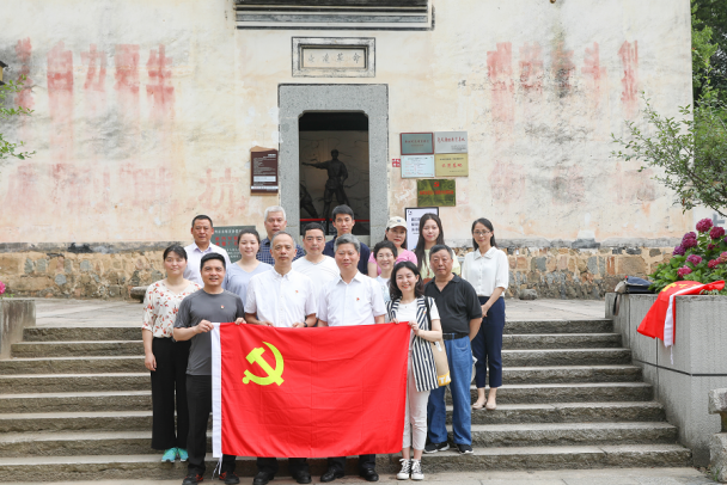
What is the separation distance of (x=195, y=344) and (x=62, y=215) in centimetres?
688

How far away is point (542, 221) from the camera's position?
1086cm

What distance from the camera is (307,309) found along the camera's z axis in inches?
197

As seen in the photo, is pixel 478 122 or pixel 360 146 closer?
pixel 478 122

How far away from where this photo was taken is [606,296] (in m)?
7.28

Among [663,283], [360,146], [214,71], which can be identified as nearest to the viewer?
[663,283]

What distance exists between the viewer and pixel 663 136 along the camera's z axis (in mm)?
6855

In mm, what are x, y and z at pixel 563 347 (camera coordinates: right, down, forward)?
(2089, 1091, 6722)

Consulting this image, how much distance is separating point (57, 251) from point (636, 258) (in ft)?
31.7

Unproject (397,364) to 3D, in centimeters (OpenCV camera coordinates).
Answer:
(26, 94, 492)

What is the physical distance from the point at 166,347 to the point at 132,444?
1.07m

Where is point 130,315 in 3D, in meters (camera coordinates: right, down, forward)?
(-3.00, 0.95, 8.26)

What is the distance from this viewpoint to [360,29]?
10753 millimetres

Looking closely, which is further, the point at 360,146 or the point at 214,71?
the point at 360,146

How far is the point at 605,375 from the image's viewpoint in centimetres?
623

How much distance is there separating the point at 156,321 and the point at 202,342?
0.42 meters

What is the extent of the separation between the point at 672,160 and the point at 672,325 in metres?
2.15

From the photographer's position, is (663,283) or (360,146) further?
(360,146)

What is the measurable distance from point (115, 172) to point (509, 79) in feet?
22.2

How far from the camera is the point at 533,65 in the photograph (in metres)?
10.9

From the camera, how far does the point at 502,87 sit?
10845 mm

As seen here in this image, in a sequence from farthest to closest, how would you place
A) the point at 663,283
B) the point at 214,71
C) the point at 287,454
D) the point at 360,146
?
the point at 360,146 > the point at 214,71 > the point at 663,283 > the point at 287,454

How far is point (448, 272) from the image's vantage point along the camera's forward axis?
5143 millimetres
